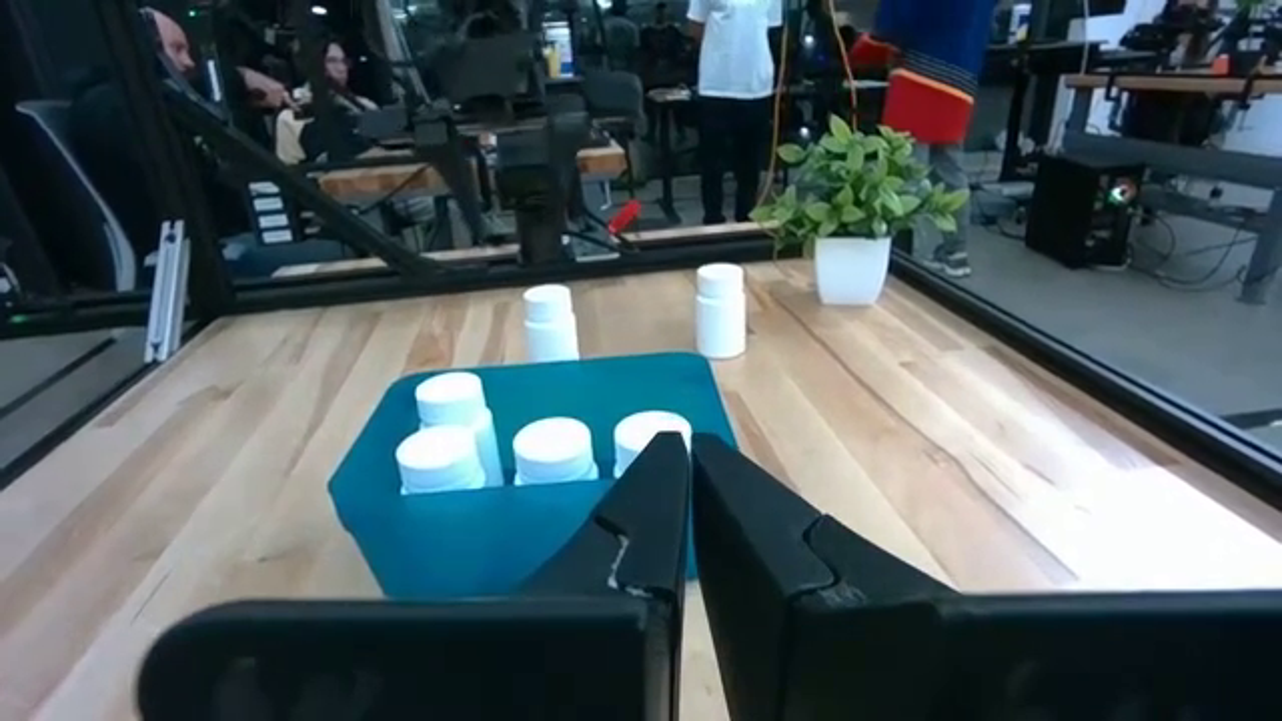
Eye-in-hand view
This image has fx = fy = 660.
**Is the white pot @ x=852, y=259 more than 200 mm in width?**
no

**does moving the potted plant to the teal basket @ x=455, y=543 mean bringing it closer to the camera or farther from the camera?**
closer

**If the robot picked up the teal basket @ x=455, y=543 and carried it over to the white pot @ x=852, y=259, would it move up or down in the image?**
up

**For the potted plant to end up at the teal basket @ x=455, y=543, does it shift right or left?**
left

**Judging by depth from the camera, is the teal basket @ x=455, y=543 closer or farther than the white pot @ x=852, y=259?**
closer

